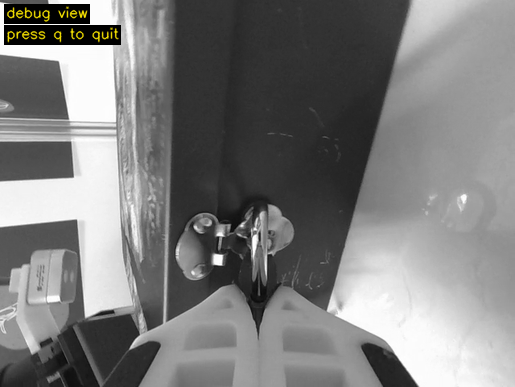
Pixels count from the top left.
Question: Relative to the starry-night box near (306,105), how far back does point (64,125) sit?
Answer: ~706 millimeters

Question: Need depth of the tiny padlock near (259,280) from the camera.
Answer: ~86 millimeters

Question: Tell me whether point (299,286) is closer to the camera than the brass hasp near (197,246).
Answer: No

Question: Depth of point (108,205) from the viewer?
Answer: ~816 millimeters

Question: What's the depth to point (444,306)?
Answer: ~96 millimeters

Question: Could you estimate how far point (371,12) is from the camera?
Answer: ~92 millimeters

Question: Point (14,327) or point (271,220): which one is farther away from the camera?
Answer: Point (14,327)

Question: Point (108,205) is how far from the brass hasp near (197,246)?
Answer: ~812 millimeters

